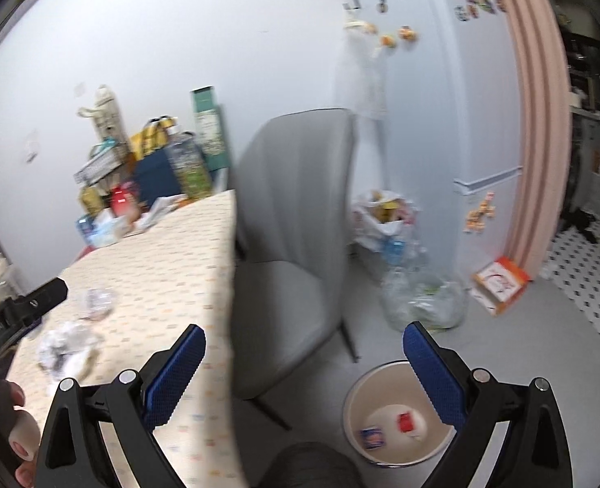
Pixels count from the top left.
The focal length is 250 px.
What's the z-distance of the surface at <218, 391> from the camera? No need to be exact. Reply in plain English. From the lens, the surface at <218, 391> is about 23 cm away.
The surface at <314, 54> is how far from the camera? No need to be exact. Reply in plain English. The surface at <314, 54> lies at roughly 87 cm from the camera.
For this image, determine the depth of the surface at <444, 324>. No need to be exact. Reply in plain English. Looking through the camera, the surface at <444, 324> is about 82 cm away.
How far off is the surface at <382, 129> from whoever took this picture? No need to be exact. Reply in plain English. The depth of the surface at <382, 129> is 106 cm.
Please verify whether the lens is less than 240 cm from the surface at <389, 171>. Yes
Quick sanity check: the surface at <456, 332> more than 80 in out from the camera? No
